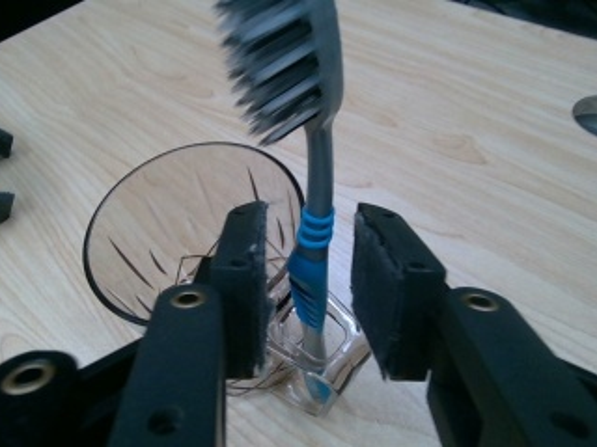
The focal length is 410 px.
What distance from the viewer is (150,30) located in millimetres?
423

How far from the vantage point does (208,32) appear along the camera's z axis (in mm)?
408

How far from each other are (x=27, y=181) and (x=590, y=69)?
444 mm

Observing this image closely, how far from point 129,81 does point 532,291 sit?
0.361m

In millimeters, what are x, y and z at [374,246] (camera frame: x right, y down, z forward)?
(16, 5, 89)

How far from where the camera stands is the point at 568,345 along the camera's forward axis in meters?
0.201

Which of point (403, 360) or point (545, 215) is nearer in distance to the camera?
point (403, 360)

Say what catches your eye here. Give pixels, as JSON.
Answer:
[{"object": "grey toothbrush", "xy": [318, 168]}, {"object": "clear glass mug", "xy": [127, 280]}]

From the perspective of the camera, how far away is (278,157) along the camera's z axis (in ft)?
0.969

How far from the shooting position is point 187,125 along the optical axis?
324 millimetres

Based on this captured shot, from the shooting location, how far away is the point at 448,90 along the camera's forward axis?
32.2 cm

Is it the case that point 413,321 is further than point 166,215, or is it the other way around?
point 166,215

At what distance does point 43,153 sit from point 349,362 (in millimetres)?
315

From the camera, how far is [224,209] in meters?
0.195

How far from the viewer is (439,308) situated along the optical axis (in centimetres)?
7.6

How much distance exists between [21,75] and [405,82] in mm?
376

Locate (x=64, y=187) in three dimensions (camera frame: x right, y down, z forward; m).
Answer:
(-0.177, -0.027, 0.295)

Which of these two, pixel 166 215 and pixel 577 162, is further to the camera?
pixel 577 162
